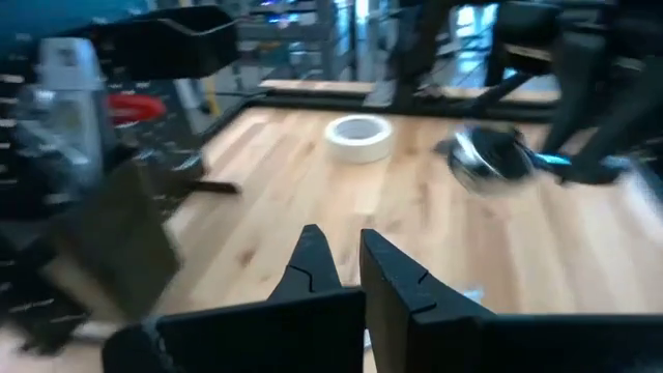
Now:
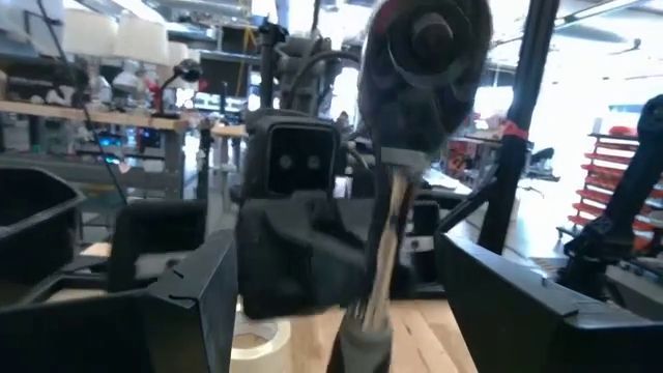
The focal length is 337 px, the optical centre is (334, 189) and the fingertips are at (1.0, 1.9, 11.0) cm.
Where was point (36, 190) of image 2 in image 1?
[207, 17]
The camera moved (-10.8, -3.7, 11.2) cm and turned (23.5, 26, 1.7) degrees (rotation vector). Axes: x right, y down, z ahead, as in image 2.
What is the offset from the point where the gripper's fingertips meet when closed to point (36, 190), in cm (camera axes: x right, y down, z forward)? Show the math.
In image 1: (207, 17)
Lens distortion: too large to triangulate
Estimated depth ~ 21.2 cm
Right of the camera ~ -19.0 cm
Down from the camera ~ 0.0 cm
Offset = (right, down, depth) - fingertips = (-19.0, 0.0, 21.2) - (1.0, 1.9, 11.0) = (-20.0, -1.9, 10.2) cm
Between the fingers? no
